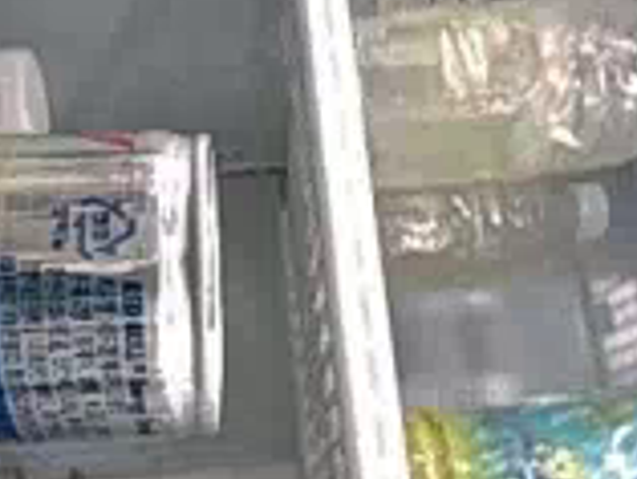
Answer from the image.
Question: How far off is the white shelf rail located at (355, 294) from the surface at (188, 375) (m)?
Answer: 0.10 metres

Question: From where this photo was taken, how far away is the surface at (472, 330) (m)?
Answer: 0.59 metres

Question: Which sits closer to the camera, the white shelf rail located at (355, 294) or the surface at (188, 375), in this frame?
Answer: The surface at (188, 375)

Question: Please tell me the depth of the surface at (192, 38) as seen from the camera. Measure in m.
Answer: 0.42 metres

Question: how far away is the surface at (148, 54) from the camera in this shot
Measure in m.
Answer: 0.43 metres

Question: How far into the scene is the surface at (411, 355), counting from the camera (m)?
Answer: 0.58 metres

